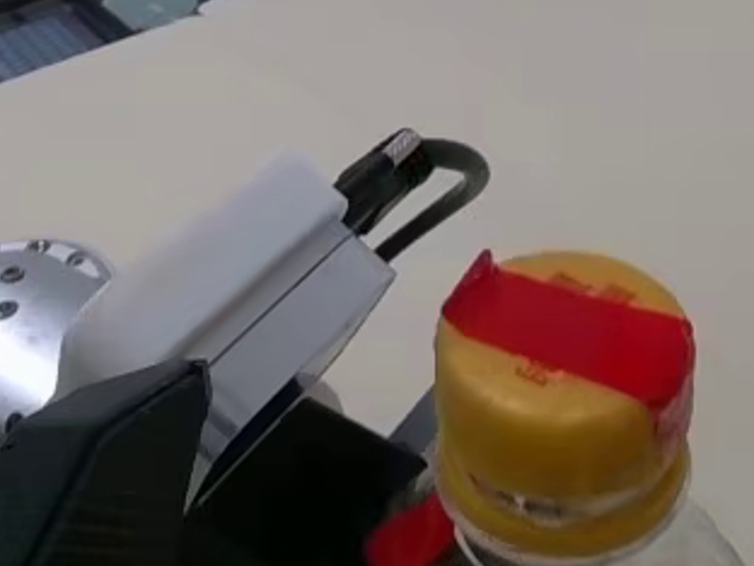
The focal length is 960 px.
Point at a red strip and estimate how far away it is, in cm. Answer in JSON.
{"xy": [634, 351], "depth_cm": 10.3}
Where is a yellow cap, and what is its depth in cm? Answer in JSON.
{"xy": [559, 465], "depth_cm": 9.8}
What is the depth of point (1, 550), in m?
0.06
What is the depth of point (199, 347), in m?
0.14
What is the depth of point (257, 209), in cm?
14.8
